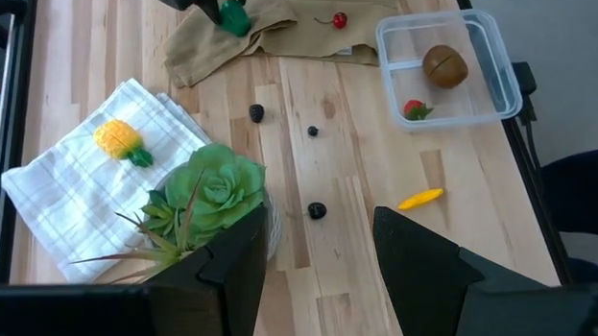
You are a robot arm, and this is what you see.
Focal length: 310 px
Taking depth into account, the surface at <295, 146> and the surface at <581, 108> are 158.7 cm apart.
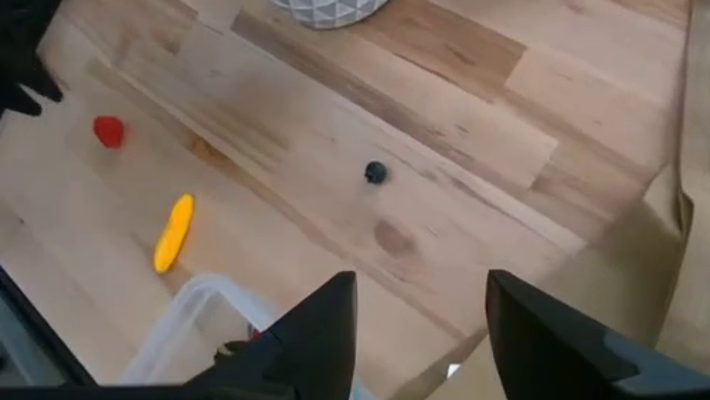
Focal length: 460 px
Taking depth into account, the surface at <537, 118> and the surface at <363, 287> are 15.8 cm apart.
